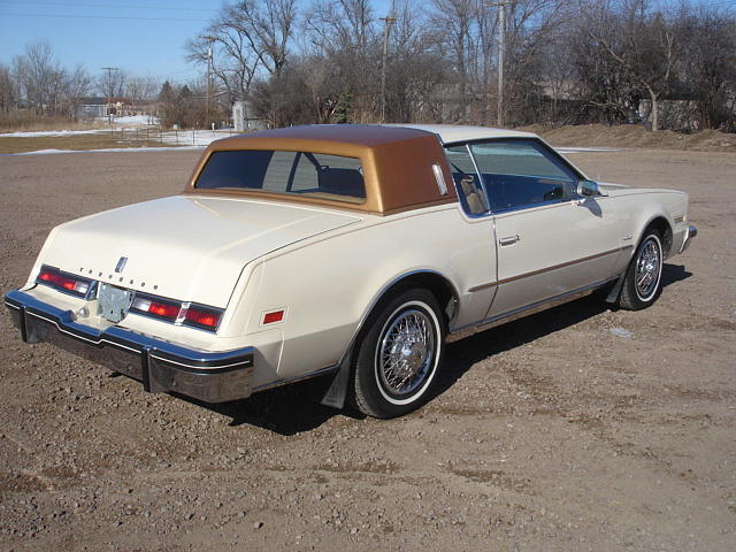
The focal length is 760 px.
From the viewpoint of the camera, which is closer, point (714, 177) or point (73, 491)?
point (73, 491)

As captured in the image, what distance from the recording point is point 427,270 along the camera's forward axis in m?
4.13

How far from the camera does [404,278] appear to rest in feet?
13.3

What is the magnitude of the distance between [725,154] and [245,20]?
51.0m

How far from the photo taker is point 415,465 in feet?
12.0

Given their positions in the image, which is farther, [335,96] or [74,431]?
[335,96]

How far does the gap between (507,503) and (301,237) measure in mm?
1543

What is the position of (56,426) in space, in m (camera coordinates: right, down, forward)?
(-1.65, 0.79, 4.04)

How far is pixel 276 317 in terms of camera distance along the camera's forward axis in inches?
137

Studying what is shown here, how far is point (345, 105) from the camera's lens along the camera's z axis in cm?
4994

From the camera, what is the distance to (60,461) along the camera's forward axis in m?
3.65

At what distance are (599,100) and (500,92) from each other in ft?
31.5

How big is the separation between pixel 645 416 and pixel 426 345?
128 centimetres

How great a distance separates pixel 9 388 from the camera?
4520mm

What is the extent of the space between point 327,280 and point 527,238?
1733mm

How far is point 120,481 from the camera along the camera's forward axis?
348 centimetres

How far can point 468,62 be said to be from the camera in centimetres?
5353

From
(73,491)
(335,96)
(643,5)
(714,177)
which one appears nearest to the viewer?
(73,491)

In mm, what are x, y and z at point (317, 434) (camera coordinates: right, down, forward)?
(-264, 834, 4031)

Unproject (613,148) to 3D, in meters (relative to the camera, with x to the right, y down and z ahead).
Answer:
(10.52, -5.44, 32.72)

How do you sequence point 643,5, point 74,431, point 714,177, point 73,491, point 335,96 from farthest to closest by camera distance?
point 335,96
point 643,5
point 714,177
point 74,431
point 73,491

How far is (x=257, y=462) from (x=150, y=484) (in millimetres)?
508

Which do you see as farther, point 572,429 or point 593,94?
point 593,94
